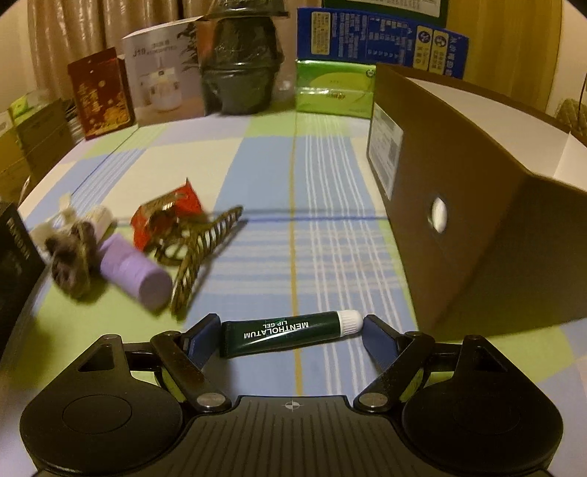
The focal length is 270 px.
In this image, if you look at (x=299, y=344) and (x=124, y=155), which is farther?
(x=124, y=155)

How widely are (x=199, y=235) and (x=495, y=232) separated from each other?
0.588ft

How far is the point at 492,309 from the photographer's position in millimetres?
118

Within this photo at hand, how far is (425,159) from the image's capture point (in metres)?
0.148

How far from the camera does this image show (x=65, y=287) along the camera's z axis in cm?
14.7

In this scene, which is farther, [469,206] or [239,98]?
[239,98]

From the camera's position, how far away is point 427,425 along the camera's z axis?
0.141 ft

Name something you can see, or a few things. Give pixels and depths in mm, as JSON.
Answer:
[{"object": "tabletop", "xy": [255, 175], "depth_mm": 280}]

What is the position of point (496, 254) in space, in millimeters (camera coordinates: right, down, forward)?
(82, 5, 90)

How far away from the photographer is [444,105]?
0.118m

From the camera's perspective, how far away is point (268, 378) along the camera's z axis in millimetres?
133

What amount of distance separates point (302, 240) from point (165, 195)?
12.4cm

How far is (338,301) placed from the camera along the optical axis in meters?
0.171

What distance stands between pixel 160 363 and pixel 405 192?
0.182 meters

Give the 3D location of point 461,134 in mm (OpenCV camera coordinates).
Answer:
(78, -50, 105)

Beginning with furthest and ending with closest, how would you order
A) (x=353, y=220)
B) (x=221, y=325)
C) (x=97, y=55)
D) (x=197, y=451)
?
(x=97, y=55), (x=353, y=220), (x=221, y=325), (x=197, y=451)

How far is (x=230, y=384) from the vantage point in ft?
0.424

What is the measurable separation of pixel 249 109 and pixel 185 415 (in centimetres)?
44.5
